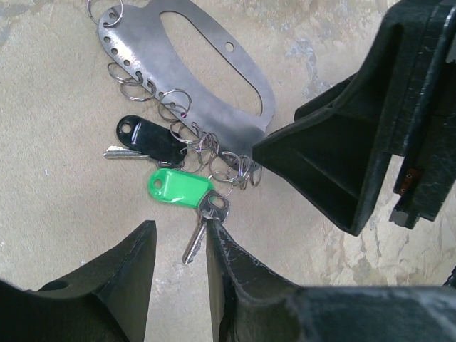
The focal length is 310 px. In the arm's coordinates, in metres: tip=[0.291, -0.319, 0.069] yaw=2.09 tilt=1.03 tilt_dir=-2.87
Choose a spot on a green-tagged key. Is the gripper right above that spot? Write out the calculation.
Green-tagged key: at (179, 188)
Where the gripper would land: (152, 224)
Gap right in the image ≈ 0.015 m
Gap up in the image ≈ 0.022 m
Image right, in the arm's axes = (cos(yaw), sin(yaw)) = (cos(2.09), sin(2.09)) = (-0.496, 0.868)
Image up, in the arm's axes = (-sin(yaw), cos(yaw)) = (-0.868, -0.496)
Move = gap right × image right + gap up × image up = 0.015 × (-0.496, 0.868) + 0.022 × (-0.868, -0.496) = (-0.027, 0.002) m
New position = tip + move = (0.291, -0.319) + (-0.027, 0.002) = (0.264, -0.317) m
Length of the move = √((-0.027)² + 0.002²) = 0.027 m
Lined up (within 0.02 m)? 0.027 ≥ 0.02, so no
